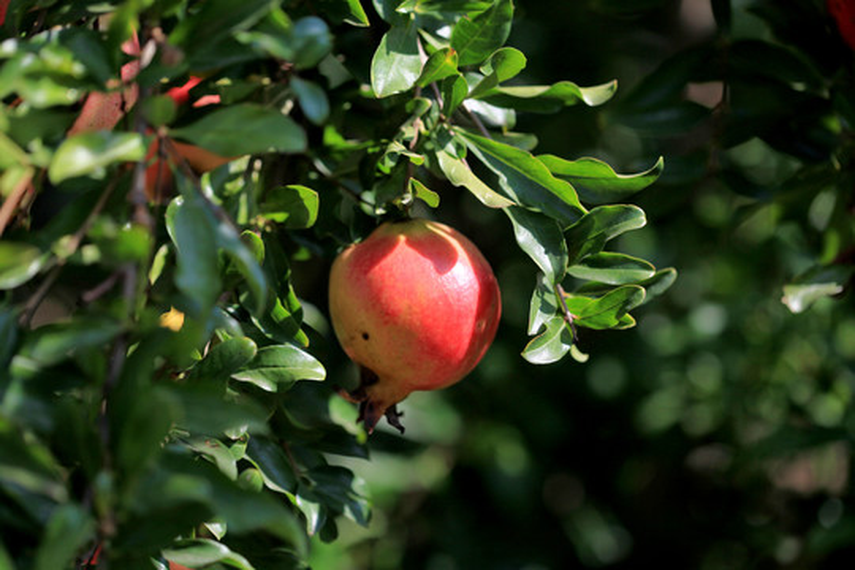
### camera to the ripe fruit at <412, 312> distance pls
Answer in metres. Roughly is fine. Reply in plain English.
0.69 m or so.

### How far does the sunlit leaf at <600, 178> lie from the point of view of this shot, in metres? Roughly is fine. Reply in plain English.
Around 0.71 m.

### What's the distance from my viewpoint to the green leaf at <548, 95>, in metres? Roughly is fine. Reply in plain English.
Maybe 0.73 m.

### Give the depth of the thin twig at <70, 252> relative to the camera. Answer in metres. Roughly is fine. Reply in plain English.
It's roughly 0.57 m from the lens.

